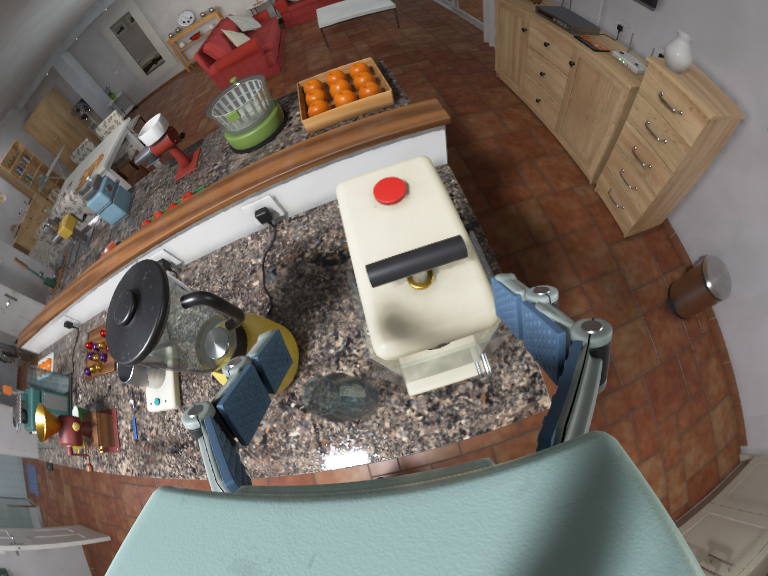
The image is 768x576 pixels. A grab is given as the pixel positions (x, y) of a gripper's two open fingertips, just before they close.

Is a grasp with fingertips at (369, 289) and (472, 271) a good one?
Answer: Yes

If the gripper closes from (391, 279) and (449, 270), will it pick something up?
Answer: No

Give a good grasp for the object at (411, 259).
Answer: [[416, 244], [424, 302]]

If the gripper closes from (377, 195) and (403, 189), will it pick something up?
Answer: No

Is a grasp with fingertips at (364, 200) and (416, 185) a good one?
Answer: Yes

